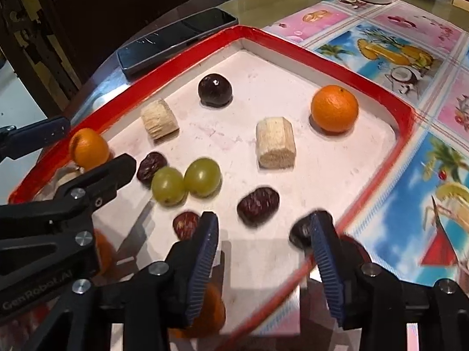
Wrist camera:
width (the date @ (258,206)) ... 28 mm.
the date @ (258,206) depth (from camera) ... 155 mm.
